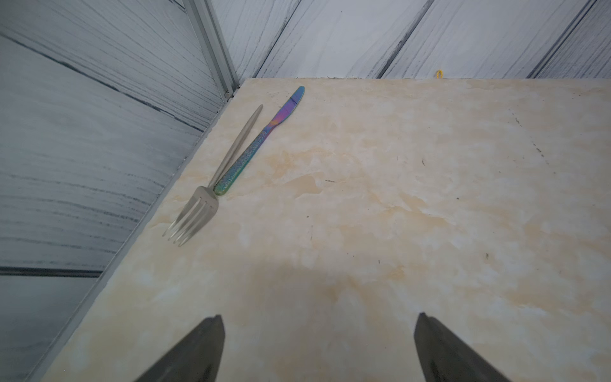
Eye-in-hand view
- How far to the side of the end effector does the fork at (195, 215) lie? Answer in a sentence.
- The lateral shift required before the jaws line up with the fork at (195, 215) is 10.8 centimeters left.
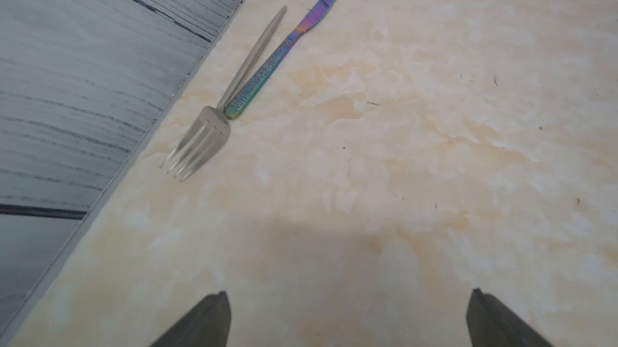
- How far to the side of the end effector does the fork at (197, 143) lie? Answer in a sentence.
- The lateral shift required before the jaws line up with the fork at (197, 143) is 10.3 centimeters left.
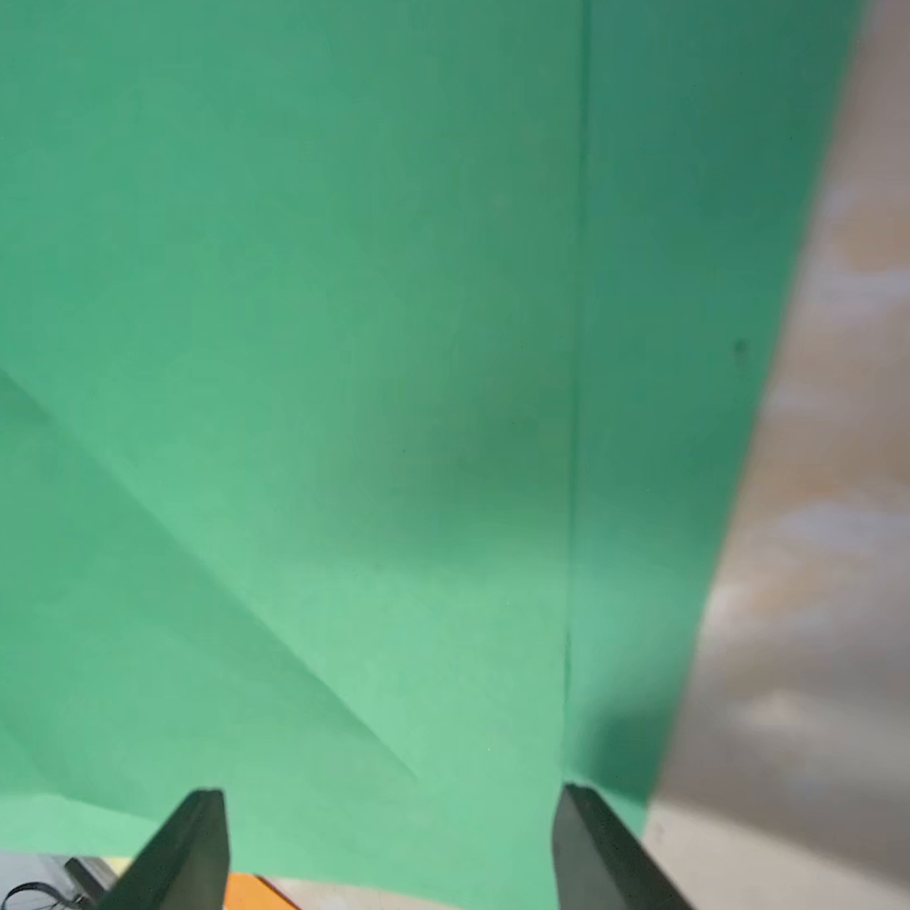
- How far to the side of the end effector does the green sheet at (213, 339) lie? Answer in a sentence.
- The lateral shift required before the jaws line up with the green sheet at (213, 339) is 3.1 centimeters left.
